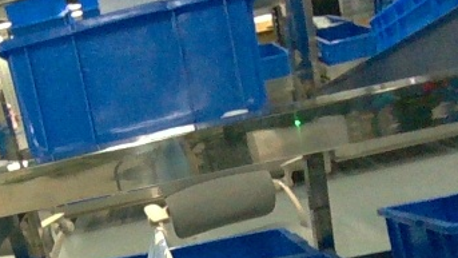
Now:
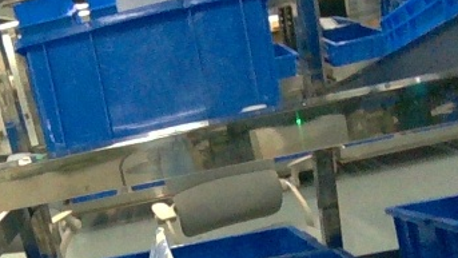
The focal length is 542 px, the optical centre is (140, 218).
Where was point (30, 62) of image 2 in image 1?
[12, 65]
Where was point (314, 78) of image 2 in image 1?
[304, 78]
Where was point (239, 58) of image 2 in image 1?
[225, 60]
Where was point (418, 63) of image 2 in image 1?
[406, 64]
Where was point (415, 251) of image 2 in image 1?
[407, 253]
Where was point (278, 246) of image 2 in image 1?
[270, 249]
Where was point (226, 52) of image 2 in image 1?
[211, 54]
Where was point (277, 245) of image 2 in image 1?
[268, 248]
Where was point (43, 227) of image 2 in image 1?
[33, 231]
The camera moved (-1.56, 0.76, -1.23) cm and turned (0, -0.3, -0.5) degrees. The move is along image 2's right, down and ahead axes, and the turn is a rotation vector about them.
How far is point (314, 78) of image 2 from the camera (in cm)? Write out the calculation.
In image 1: (304, 78)
Lens distortion: small
With the camera's turn undone = (304, 78) rotated by (0, 0.3, 0.5) degrees = (308, 79)
Parallax in x = 308 - 314 = -6 px, too small to triangulate
Depth by eye: about 111.5 cm
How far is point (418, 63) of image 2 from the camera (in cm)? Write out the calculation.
In image 1: (406, 64)
Lens distortion: small
With the camera's turn undone = (406, 64) rotated by (0, 0.3, 0.5) degrees = (411, 66)
Parallax in x = 411 - 418 = -7 px, too small to triangulate
Depth by eye: about 62.1 cm
